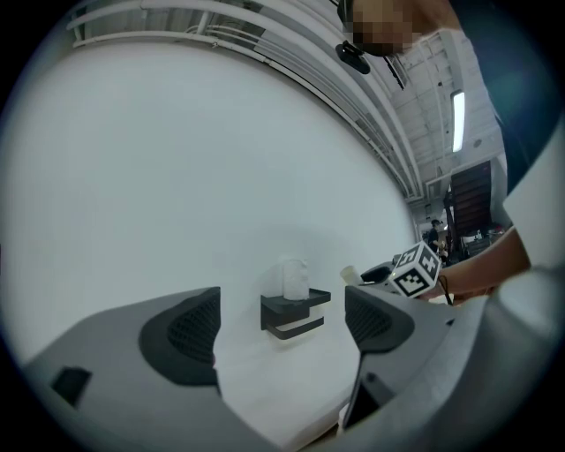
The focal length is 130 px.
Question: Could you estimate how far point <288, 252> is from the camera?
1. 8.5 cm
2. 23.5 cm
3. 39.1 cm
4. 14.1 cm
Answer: 3

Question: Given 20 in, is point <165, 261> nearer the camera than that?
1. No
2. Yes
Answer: 2

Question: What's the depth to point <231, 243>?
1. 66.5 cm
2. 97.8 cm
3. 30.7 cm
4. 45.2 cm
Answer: 3

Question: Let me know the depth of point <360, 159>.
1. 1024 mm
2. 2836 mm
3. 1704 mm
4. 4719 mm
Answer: 1

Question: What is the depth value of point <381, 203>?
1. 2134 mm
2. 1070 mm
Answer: 2

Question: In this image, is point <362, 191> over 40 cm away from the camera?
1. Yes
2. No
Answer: 1

